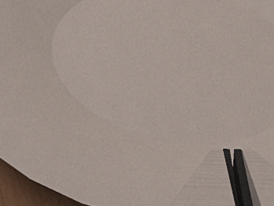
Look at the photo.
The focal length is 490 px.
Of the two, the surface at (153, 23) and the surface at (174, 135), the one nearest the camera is the surface at (174, 135).
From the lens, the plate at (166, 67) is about 9.0 inches away.
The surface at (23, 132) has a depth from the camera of 7.1 inches.
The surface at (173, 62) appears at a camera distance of 9.1 inches.
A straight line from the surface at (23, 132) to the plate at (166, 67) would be 3.1 inches long.
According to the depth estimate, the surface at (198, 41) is 9.7 inches from the camera.
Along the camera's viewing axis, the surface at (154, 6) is 10.4 inches out.
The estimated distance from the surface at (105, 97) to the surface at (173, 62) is 1.6 inches.
